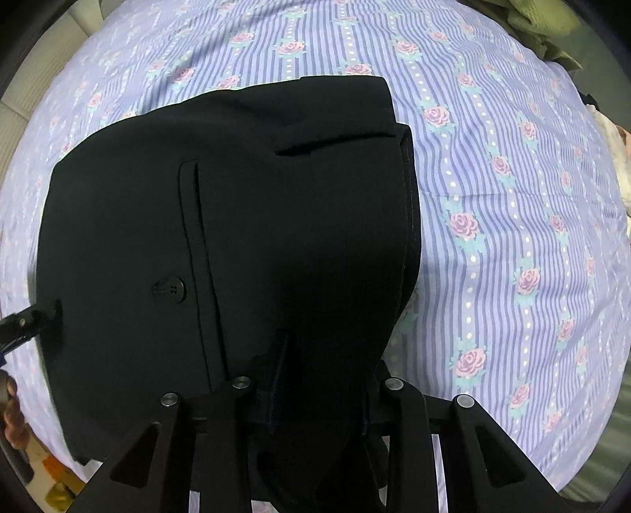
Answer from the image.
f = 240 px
Depth of the point at column 456, row 367 from the viewer? Report lengths in centimetres. Number only.
11.7
What is the depth value of the point at column 483, row 336? Report lengths in centimetres. Number only.
11.7
Give me the depth of the point at column 462, row 181. Report lengths in centimetres. Number only.
12.5
please estimate depth for the point at column 474, row 244
Report lengths in centimetres. Number only.
12.1
Can you measure the point at column 120, row 310 to the point at column 135, row 299? Report lengths in centimetres. Number only.
1.8
Say the depth of the point at column 135, row 299. Report lengths in centimetres. Number only.
13.0
For this image, determine the depth of the point at column 120, row 310. Report lengths in centimetres. Number only.
12.8
From the camera, how far is the point at column 205, row 275? Report lengths in centimetres. Number only.
13.2
